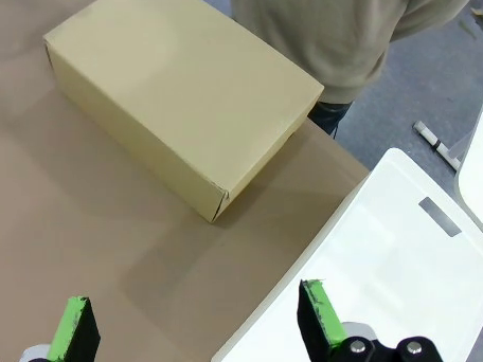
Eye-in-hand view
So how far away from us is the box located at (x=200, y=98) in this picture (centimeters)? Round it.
It's 46 centimetres away.
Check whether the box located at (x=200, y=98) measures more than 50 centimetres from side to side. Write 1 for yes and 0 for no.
0
